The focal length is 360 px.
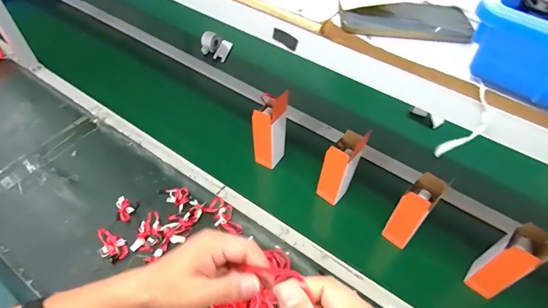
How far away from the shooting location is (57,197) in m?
0.906

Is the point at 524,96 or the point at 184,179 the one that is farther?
the point at 184,179

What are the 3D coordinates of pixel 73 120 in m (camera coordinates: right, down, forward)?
(-0.644, -0.108, 1.150)

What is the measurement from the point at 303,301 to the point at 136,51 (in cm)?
137.1

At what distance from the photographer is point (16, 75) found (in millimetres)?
1197

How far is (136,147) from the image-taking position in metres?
1.025

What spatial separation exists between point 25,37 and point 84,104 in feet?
1.505

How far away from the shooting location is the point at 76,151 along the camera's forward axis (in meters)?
1.021

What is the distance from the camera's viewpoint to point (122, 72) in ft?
4.678

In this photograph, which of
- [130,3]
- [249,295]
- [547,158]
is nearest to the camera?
[249,295]

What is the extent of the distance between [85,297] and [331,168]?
574 millimetres

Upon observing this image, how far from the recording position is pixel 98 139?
1049 millimetres

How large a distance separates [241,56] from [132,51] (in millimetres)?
471

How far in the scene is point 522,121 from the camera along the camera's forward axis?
369mm

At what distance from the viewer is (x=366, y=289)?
76.9 centimetres

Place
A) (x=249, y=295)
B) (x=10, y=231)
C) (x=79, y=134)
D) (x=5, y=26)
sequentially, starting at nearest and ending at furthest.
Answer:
(x=249, y=295), (x=10, y=231), (x=79, y=134), (x=5, y=26)

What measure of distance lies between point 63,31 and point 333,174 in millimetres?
1231

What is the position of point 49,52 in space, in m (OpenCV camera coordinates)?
(-0.860, -0.388, 1.369)

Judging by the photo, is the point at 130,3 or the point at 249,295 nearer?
the point at 249,295

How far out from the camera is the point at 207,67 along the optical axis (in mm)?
1334

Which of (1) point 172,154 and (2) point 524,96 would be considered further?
(1) point 172,154

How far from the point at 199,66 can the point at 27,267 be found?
2.732 feet

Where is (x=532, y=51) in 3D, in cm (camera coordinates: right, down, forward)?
(22.3, -8.9, 30.9)
